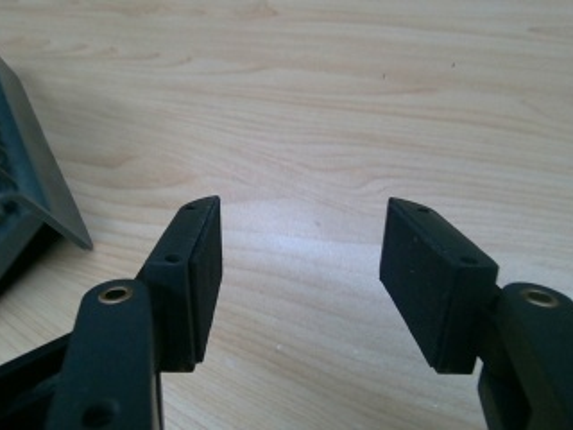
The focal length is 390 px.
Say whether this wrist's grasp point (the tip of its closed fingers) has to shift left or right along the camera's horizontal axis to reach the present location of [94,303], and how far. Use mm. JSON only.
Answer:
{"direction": "left", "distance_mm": 38}

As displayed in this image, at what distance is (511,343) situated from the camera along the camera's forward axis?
0.213ft

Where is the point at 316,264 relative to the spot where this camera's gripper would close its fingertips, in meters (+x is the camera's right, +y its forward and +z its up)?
(0.009, 0.073, -0.017)

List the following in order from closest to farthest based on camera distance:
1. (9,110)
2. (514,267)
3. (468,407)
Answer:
(468,407), (514,267), (9,110)

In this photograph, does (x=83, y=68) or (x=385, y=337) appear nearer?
(x=385, y=337)

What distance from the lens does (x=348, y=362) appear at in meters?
0.160

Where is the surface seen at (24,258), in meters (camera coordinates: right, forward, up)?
(-0.155, 0.223, -0.026)

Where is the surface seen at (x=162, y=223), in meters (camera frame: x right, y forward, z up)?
(-0.070, 0.216, -0.004)

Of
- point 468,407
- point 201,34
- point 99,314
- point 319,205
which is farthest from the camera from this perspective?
point 201,34

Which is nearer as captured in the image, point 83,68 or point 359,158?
point 359,158

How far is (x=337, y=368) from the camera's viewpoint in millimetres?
160

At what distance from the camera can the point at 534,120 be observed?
0.674 feet

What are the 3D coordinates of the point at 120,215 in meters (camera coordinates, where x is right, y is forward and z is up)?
(-0.098, 0.226, 0.000)

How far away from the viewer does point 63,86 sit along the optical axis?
12.20 inches

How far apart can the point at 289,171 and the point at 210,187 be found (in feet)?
0.152

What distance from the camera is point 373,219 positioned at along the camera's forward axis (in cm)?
19.3

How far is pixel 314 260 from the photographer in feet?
0.614

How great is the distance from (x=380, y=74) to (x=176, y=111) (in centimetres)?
13.7

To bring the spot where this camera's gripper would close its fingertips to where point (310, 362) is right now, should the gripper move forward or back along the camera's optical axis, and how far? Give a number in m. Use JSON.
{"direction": "forward", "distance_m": 0.051}

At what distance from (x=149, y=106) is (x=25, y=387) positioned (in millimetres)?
242

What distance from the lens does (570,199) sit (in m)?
0.179

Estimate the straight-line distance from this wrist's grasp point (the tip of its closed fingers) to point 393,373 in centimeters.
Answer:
8.0

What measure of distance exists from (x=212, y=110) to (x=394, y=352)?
185mm

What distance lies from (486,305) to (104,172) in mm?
236

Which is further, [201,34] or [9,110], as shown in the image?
[201,34]

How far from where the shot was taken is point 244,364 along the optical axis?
168mm

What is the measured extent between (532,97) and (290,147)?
0.133 m
